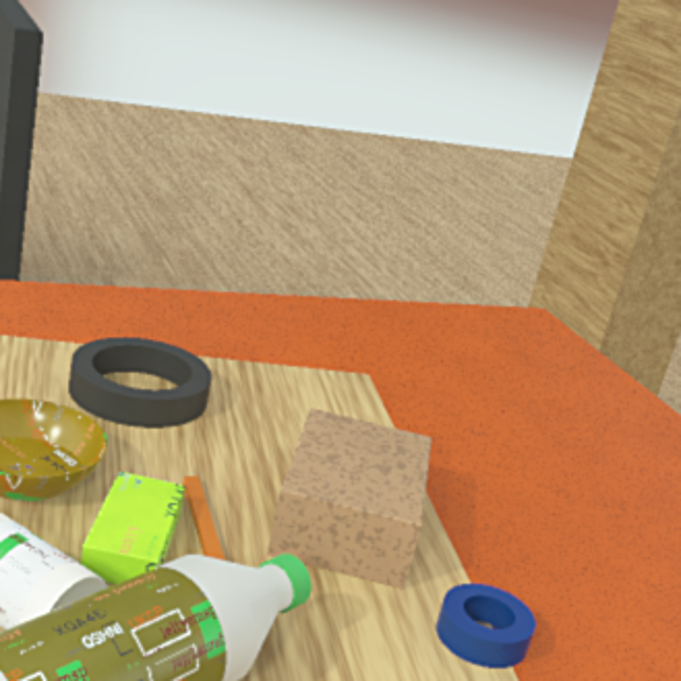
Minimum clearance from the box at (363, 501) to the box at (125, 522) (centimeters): 6.0 centimetres
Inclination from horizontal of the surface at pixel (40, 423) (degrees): 57°
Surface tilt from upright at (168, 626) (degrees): 58°
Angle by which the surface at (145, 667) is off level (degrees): 53°
